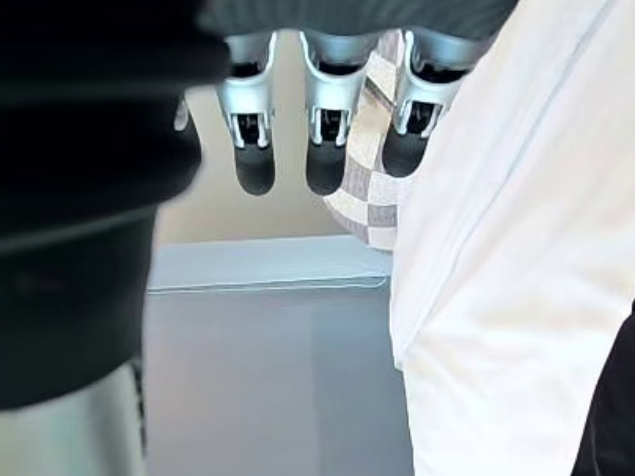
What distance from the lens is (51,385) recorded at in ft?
0.174

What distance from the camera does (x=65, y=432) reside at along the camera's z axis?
0.056 metres

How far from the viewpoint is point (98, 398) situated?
0.188 feet

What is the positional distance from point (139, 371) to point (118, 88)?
0.038 m

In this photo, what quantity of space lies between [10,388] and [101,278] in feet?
0.054

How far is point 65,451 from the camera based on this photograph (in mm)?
56

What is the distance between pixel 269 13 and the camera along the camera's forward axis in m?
0.068

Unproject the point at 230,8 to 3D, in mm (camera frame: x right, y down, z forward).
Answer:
(-11, -29, 65)

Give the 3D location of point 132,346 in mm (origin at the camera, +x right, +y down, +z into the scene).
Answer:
(-24, 14, 61)

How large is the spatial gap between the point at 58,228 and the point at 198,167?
0.019 m

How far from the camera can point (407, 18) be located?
0.248 ft

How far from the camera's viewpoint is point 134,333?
0.060 metres

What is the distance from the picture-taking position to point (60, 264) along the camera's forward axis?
4.9 cm

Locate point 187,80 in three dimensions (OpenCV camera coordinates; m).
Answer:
(-0.014, -0.017, 0.053)

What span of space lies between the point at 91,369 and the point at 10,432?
0.039ft

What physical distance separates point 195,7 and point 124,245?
0.086 feet

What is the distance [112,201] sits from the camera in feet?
0.165
